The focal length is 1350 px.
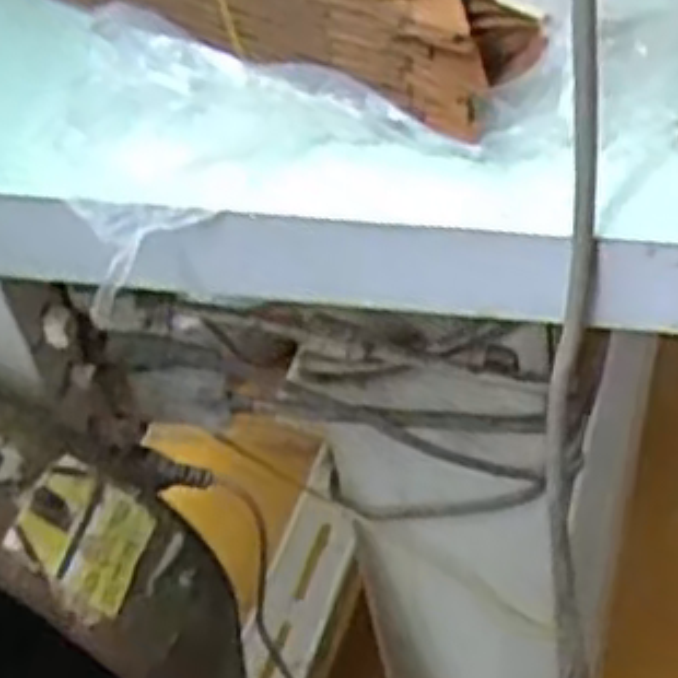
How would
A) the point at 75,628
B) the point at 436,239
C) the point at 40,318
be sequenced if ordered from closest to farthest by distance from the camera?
the point at 436,239, the point at 75,628, the point at 40,318

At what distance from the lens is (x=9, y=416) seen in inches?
19.86

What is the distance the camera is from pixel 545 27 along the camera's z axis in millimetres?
436

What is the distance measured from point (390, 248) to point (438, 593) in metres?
0.361

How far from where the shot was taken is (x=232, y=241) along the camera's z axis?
0.449m

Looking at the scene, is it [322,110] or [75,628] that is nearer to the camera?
[322,110]

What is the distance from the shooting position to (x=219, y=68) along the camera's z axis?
44.5cm

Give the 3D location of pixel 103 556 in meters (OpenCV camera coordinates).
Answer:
(-0.087, 0.081, 0.505)

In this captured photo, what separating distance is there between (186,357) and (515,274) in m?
0.199

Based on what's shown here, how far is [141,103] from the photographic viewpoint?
453 millimetres

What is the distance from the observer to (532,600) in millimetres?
726

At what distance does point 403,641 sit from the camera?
794 millimetres

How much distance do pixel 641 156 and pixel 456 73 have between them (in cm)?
6.7

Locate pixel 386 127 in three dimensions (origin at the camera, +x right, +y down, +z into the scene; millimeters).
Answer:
(15, -68, 440)

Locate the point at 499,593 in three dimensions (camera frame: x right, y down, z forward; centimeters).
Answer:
(8.8, 14.0, 73.0)

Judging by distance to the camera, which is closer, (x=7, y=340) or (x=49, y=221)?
(x=49, y=221)

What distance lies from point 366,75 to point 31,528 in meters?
0.198

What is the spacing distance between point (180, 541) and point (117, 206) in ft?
0.503

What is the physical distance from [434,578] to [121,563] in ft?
0.875

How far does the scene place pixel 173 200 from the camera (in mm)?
455

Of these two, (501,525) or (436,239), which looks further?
(501,525)

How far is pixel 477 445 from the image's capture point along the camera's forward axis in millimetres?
614

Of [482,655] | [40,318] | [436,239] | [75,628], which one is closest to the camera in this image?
[436,239]
